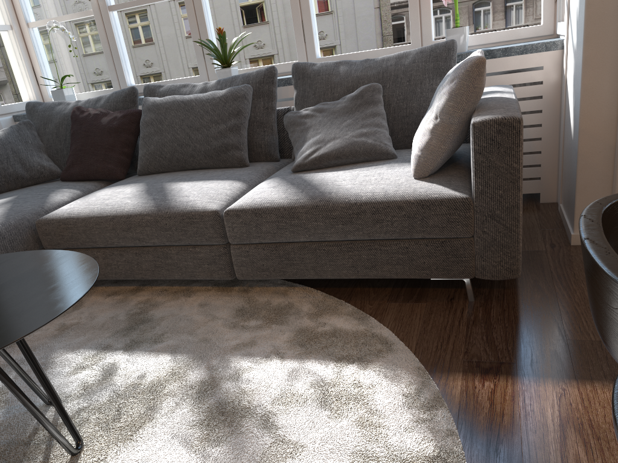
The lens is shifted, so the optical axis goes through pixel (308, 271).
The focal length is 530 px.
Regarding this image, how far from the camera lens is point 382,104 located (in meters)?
2.48

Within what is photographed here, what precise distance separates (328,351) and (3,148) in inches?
94.7

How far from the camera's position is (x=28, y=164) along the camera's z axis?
3.04 meters

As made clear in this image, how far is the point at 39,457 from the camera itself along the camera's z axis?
146 cm

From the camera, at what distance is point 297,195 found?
206cm

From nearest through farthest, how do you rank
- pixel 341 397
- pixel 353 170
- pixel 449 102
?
pixel 341 397 < pixel 449 102 < pixel 353 170

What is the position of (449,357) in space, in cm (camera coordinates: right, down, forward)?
(43, 26, 165)

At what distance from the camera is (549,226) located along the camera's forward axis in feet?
8.33

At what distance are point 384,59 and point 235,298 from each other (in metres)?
1.37

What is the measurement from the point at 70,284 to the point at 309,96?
1.72 m

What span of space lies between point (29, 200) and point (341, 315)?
1748mm

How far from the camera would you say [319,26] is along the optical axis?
54.4 m

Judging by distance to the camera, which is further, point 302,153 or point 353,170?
point 302,153

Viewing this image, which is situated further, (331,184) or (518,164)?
(331,184)

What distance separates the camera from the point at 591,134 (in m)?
2.12

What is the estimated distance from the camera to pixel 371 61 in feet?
8.58

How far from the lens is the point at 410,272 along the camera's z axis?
1.96 meters

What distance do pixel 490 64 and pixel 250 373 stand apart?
2.01 meters

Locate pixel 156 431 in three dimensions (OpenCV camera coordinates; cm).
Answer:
(-43, 45, 149)

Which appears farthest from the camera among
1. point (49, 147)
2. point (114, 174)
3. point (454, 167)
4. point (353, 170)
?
point (49, 147)

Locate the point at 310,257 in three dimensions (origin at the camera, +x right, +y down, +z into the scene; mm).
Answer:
(6, -54, 2058)

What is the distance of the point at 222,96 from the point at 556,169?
1769 mm

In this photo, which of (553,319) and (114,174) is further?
(114,174)
